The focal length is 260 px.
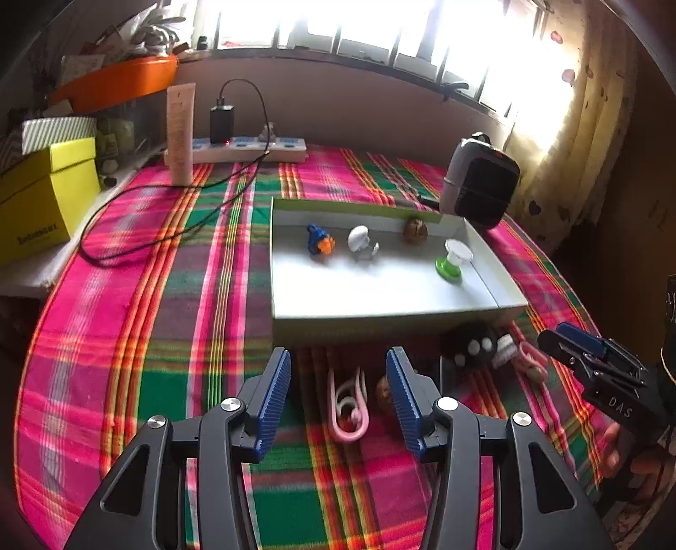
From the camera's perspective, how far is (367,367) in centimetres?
17.7

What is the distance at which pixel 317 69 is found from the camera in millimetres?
429

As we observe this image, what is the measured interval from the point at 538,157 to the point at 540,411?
30.63 inches

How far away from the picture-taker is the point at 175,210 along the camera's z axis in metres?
0.256

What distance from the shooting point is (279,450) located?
0.128 meters

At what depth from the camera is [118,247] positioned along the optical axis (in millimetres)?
200

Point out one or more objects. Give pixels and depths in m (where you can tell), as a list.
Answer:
- black cable (169, 229)
- pink clip (349, 406)
- blue-orange toy (319, 242): 0.238 m
- plaid cloth (169, 296): 0.181 m
- walnut (383, 391)

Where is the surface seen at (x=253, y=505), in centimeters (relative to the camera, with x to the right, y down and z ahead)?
(-4.7, 12.0, 10.0)

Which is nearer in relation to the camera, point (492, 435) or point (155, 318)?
point (492, 435)

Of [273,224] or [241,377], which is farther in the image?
[273,224]

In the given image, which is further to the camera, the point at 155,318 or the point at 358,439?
the point at 155,318

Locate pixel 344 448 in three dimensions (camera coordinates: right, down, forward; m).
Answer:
(0.004, 0.096, 0.135)

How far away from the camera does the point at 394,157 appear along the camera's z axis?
0.606 meters

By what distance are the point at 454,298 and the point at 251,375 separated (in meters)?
0.200

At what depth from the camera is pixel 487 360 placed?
0.173 m

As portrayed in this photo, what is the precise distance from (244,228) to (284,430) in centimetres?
19.9

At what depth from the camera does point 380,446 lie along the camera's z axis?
13.9 centimetres

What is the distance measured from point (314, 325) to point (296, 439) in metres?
0.072
